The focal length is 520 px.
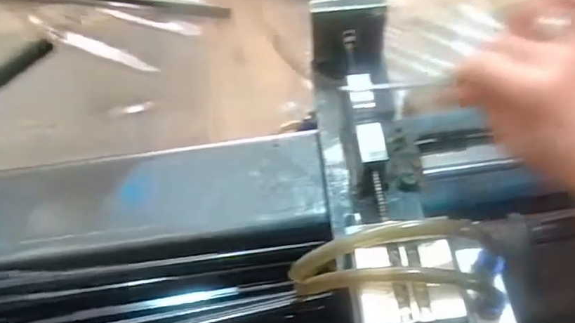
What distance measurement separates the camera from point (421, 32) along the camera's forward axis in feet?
1.78

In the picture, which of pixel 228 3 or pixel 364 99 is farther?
pixel 228 3

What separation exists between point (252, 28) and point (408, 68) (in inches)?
7.40

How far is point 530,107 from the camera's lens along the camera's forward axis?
0.30 m

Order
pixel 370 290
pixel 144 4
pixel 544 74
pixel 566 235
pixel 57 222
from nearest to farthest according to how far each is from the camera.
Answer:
pixel 370 290 → pixel 544 74 → pixel 566 235 → pixel 57 222 → pixel 144 4

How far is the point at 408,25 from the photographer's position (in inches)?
21.56

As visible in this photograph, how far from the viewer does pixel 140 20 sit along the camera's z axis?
0.57 metres

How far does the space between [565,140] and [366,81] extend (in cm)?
12.8

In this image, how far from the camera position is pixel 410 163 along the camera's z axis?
0.38 m

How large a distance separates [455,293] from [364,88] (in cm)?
14.9

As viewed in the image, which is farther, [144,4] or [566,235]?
[144,4]

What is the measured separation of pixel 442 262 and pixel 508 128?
111mm

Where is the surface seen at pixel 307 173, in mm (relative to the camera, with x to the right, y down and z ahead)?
(15, 9, 397)

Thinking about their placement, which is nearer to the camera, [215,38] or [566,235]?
[566,235]

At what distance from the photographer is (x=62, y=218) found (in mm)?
375

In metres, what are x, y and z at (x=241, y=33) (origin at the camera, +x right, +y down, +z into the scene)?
(-0.051, -0.146, 0.598)

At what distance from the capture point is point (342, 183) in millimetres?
364

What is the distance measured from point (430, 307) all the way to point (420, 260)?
24 mm

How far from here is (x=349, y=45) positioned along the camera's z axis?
1.219 ft

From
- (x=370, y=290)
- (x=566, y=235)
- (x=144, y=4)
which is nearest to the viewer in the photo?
(x=370, y=290)

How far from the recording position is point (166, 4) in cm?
58.6

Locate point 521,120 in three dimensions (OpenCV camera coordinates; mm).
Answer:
(144, -25, 314)

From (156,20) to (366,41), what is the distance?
0.29 metres
